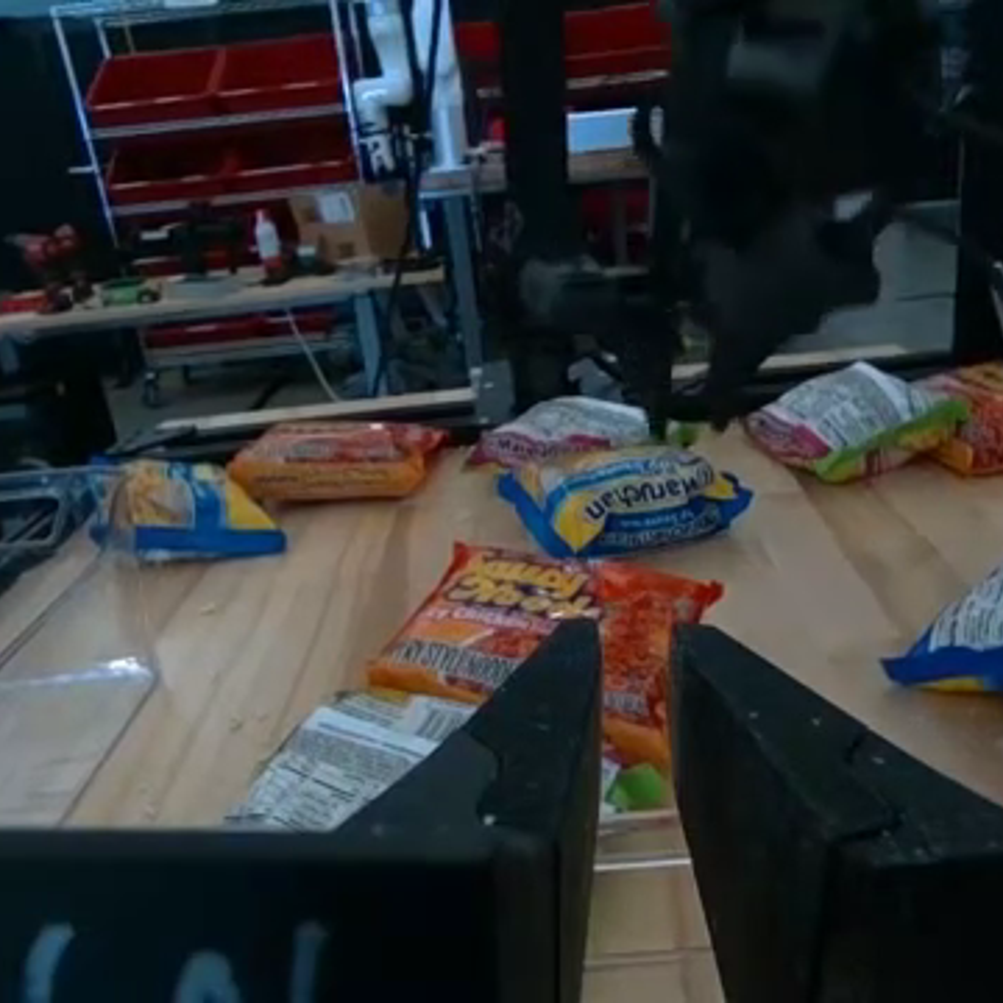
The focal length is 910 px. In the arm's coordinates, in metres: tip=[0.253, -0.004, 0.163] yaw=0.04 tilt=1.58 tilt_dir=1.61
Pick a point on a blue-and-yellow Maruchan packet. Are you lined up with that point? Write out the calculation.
Blue-and-yellow Maruchan packet: at (605, 502)
Where the gripper would land, going straight down: below the picture
Offset right in the picture ~ 0.001 m
Offset up in the picture ~ 0.396 m
Picture right, in the arm's axes = (cos(yaw), sin(yaw)) = (cos(0.04), sin(0.04)) = (0.999, 0.040)
Picture up, in the arm's axes = (-sin(yaw), cos(yaw)) = (-0.040, 0.999)
Move = offset right * picture right + offset up * picture up = 0.001 * (0.999, 0.040) + 0.396 * (-0.040, 0.999) = (-0.015, 0.396) m
New position = tip + move = (0.253, -0.004) + (-0.015, 0.396) = (0.238, 0.392) m
Length of the move = sqrt((-0.015)**2 + 0.396**2) = 0.396 m
Lined up (within 0.02 m)? 0.396 >= 0.02, so no
